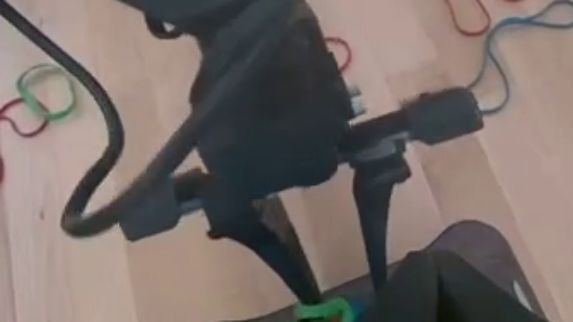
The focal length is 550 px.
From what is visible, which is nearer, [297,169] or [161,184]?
[297,169]

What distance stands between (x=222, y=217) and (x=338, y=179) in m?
0.163

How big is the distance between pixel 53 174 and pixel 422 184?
0.303 meters

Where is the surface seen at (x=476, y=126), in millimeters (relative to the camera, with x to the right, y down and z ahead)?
(88, -16, 247)

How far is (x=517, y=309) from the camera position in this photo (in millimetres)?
73

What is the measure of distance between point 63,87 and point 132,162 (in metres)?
0.110

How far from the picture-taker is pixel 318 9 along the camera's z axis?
19.13 inches

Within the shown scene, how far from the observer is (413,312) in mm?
74

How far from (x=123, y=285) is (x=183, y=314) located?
0.178 feet

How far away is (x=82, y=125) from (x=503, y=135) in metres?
0.349

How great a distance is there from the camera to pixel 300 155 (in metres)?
0.220

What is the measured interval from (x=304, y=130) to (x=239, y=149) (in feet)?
0.087

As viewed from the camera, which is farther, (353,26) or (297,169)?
(353,26)

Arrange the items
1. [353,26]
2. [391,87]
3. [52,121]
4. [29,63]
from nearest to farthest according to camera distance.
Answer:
[391,87], [353,26], [52,121], [29,63]

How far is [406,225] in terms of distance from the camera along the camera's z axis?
0.387 metres

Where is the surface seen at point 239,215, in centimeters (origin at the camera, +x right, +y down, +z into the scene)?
(-2.1, 2.6, 26.9)

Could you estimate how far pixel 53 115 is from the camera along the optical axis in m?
0.508

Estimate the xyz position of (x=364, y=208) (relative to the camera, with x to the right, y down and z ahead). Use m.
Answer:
(0.039, 0.024, 0.269)

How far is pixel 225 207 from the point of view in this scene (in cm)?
26.7

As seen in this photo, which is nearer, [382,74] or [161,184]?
[161,184]

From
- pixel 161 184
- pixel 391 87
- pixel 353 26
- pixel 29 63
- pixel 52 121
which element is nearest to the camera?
pixel 161 184

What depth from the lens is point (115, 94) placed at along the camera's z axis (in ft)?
1.648

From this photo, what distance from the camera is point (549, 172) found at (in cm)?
37.4
